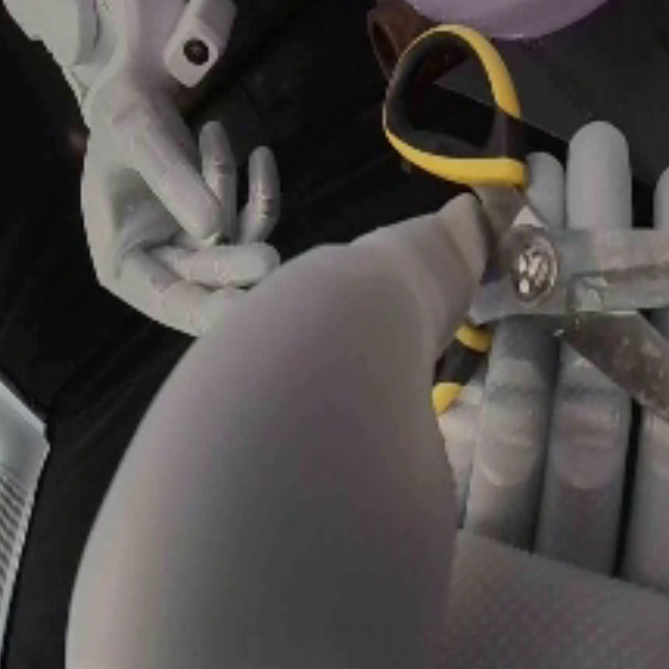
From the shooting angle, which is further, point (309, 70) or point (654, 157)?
point (309, 70)

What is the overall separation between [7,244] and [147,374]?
59.0 cm

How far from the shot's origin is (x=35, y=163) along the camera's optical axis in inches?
41.81

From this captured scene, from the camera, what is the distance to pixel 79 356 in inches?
54.99

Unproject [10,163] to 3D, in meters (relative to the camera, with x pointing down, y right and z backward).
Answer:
(-0.403, -0.989, -1.034)

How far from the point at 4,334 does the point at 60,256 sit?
0.362 m

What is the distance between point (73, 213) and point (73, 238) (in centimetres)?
7.0

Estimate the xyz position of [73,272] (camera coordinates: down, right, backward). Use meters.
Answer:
(-0.159, -0.869, -1.249)

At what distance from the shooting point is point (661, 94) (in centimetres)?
16.6

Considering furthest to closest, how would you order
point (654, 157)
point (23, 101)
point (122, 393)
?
1. point (122, 393)
2. point (23, 101)
3. point (654, 157)

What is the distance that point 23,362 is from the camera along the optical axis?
1338 mm

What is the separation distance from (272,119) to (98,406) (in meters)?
0.991

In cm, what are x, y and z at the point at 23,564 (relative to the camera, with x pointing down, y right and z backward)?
(60.0, -103.1, -110.4)

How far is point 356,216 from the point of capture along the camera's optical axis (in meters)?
1.027

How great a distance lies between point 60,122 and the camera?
1033 millimetres

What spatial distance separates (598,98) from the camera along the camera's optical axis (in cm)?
21.4

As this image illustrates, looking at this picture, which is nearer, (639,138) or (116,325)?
(639,138)

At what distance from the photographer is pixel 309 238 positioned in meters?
1.085

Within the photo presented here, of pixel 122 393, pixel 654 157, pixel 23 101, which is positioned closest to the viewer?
pixel 654 157

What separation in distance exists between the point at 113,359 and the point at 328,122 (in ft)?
3.246

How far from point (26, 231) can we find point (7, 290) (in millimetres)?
203

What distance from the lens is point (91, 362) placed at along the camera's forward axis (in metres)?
1.419

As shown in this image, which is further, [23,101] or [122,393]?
[122,393]
